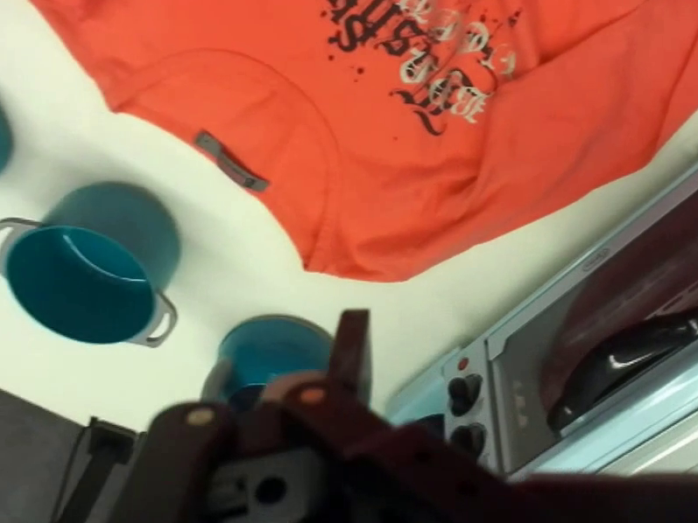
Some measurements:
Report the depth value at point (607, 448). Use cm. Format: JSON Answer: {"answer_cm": 37.8}
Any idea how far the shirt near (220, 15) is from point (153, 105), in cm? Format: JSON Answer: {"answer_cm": 9.0}
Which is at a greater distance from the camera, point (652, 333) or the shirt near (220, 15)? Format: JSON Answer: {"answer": "shirt near (220, 15)"}
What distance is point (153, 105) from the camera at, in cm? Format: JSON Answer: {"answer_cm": 50.4}
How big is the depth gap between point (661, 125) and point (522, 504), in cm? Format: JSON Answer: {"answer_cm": 38.8}
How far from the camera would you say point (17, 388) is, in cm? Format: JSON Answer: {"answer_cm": 71.7}
